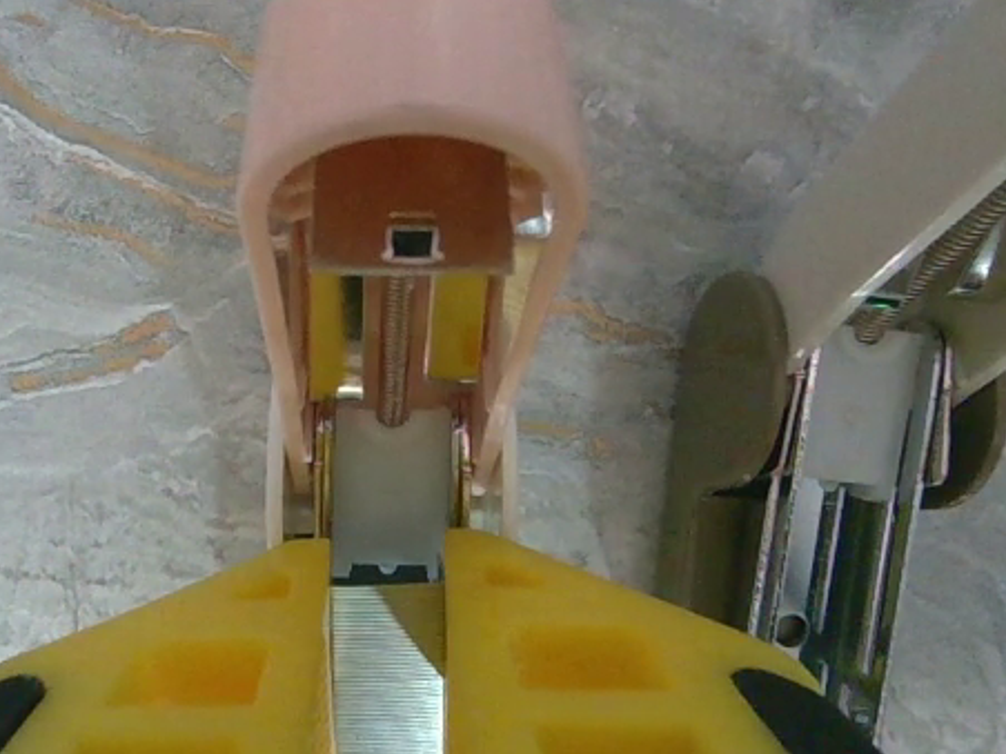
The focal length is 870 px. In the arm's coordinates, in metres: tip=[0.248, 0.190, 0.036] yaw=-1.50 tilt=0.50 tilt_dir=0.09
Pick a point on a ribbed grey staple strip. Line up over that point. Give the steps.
Ribbed grey staple strip: at (390, 721)
Where the gripper would land: (386, 579)
Gap right in the image ≈ 0.000 m
Gap up in the image ≈ -0.015 m
Image right, in the arm's axes = (cos(yaw), sin(yaw)) = (cos(-1.50), sin(-1.50)) = (0.071, -0.997)
Image up, in the arm's axes = (-sin(yaw), cos(yaw)) = (0.997, 0.071)
Move = gap right × image right + gap up × image up = 0.000 × (0.071, -0.997) + (-0.015) × (0.997, 0.071) = (-0.015, -0.001) m
Goal = tip + move = (0.248, 0.190) + (-0.015, -0.001) = (0.233, 0.189) m
Length of the move = √((-0.015)² + (-0.001)²) = 0.015 m
Lined up already (within 0.02 m)? 0.015 < 0.02, so yes
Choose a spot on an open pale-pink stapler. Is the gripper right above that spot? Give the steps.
Open pale-pink stapler: at (412, 76)
Where the gripper would land: (386, 579)
Gap right in the image ≈ 0.003 m
Gap up in the image ≈ 0.043 m
Image right, in the arm's axes = (cos(yaw), sin(yaw)) = (cos(-1.50), sin(-1.50)) = (0.071, -0.997)
Image up, in the arm's axes = (-sin(yaw), cos(yaw)) = (0.997, 0.071)
Move = gap right × image right + gap up × image up = 0.003 × (0.071, -0.997) + 0.043 × (0.997, 0.071) = (0.043, 0.000) m
Goal = tip + move = (0.248, 0.190) + (0.043, 0.000) = (0.291, 0.190) m
Length of the move = √(0.043² + 0.000²) = 0.043 m
Lined up (within 0.02 m)? 0.043 ≥ 0.02, so no
